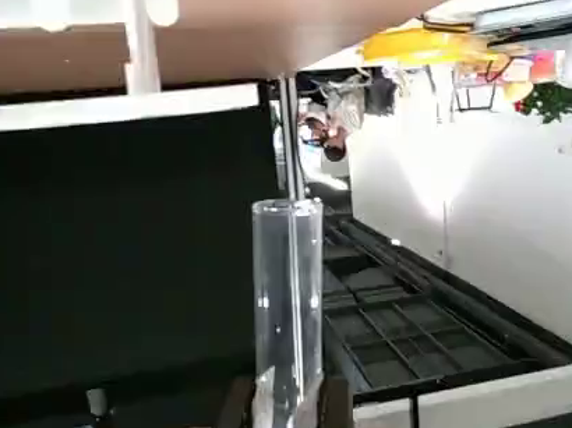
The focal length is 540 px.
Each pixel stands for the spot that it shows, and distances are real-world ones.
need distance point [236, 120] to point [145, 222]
0.34 metres
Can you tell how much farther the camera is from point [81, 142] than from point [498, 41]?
0.65 metres
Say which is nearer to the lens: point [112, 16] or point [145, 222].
point [112, 16]
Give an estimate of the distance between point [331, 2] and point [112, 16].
0.36 metres
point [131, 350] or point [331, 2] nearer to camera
point [331, 2]
